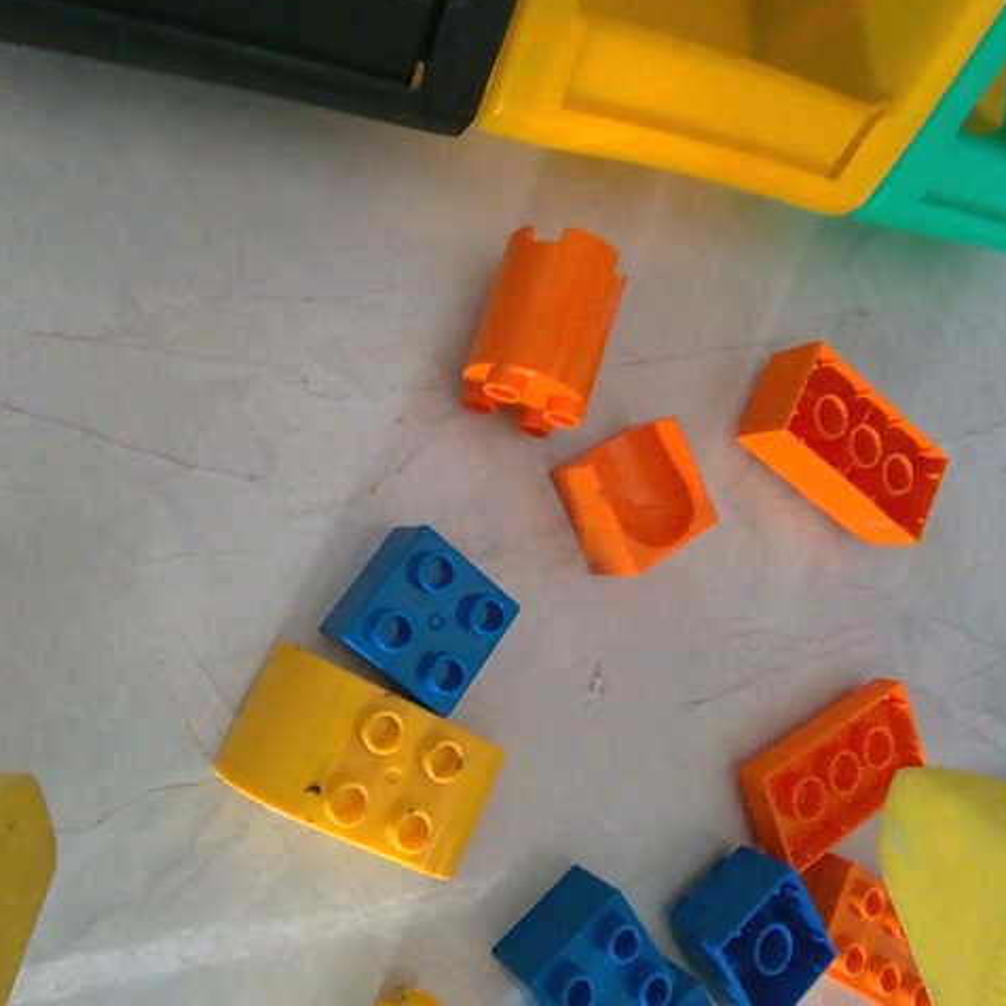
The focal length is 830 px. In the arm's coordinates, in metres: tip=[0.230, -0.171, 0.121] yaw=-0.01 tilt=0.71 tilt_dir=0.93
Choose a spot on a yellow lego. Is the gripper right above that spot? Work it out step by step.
Yellow lego: pixel (326, 747)
Going straight down, the gripper lands at: (258, 707)
Error right in the picture ≈ 0.012 m
Error up in the picture ≈ -0.008 m
Picture right, in the arm's axes = (cos(yaw), sin(yaw)) = (cos(-0.01), sin(-0.01)) = (1.000, -0.010)
Picture up, in the arm's axes = (-sin(yaw), cos(yaw)) = (0.010, 1.000)
Move = error right × picture right + error up × picture up = 0.012 × (1.000, -0.010) + (-0.008) × (0.010, 1.000) = (0.012, -0.008) m
New position = tip + move = (0.230, -0.171) + (0.012, -0.008) = (0.242, -0.179) m
Distance to move = √(0.012² + (-0.008)²) = 0.014 m
Lined up (within 0.02 m)? 0.014 < 0.02, so yes
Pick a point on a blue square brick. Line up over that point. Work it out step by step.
Blue square brick: pixel (580, 947)
Going straight down, the gripper lands at: (258, 707)
Error right in the picture ≈ 0.076 m
Error up in the picture ≈ -0.061 m
Picture right, in the arm's axes = (cos(yaw), sin(yaw)) = (cos(-0.01), sin(-0.01)) = (1.000, -0.010)
Picture up, in the arm's axes = (-sin(yaw), cos(yaw)) = (0.010, 1.000)
Move = error right × picture right + error up × picture up = 0.076 × (1.000, -0.010) + (-0.061) × (0.010, 1.000) = (0.075, -0.062) m
New position = tip + move = (0.230, -0.171) + (0.075, -0.062) = (0.305, -0.233) m
Distance to move = √(0.075² + (-0.062)²) = 0.097 m
Lined up to begin with (within 0.02 m)? 0.097 ≥ 0.02, so no
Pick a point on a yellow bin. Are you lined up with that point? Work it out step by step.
Yellow bin: pixel (787, 96)
Going straight down, the gripper lands at: (258, 707)
Error right in the picture ≈ 0.117 m
Error up in the picture ≈ 0.146 m
Picture right, in the arm's axes = (cos(yaw), sin(yaw)) = (cos(-0.01), sin(-0.01)) = (1.000, -0.010)
Picture up, in the arm's axes = (-sin(yaw), cos(yaw)) = (0.010, 1.000)
Move = error right × picture right + error up × picture up = 0.117 × (1.000, -0.010) + 0.146 × (0.010, 1.000) = (0.118, 0.145) m
New position = tip + move = (0.230, -0.171) + (0.118, 0.145) = (0.348, -0.026) m
Distance to move = √(0.118² + 0.145²) = 0.187 m
Lined up (within 0.02 m)? 0.187 ≥ 0.02, so no
